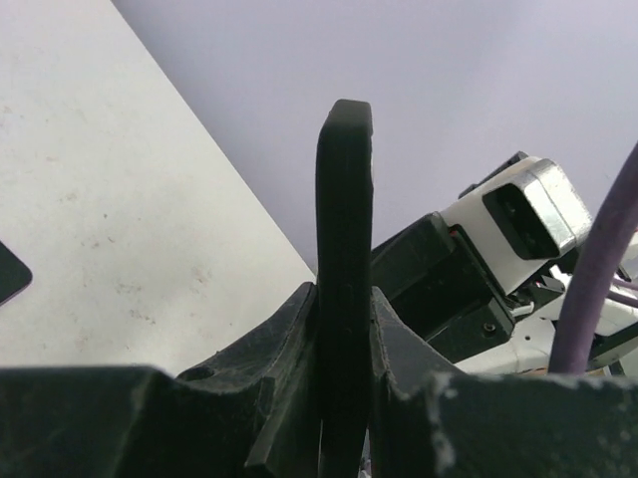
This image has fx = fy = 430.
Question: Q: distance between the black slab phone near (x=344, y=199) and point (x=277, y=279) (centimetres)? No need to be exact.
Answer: around 63 cm

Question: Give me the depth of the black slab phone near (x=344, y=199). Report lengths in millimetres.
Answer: around 82 mm

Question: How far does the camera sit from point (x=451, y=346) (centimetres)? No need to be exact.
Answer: around 22 cm

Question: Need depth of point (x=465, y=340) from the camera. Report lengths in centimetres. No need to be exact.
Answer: around 22 cm

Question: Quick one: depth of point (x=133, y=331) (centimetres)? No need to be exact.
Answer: around 43 cm

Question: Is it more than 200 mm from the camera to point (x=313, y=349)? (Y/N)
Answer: N

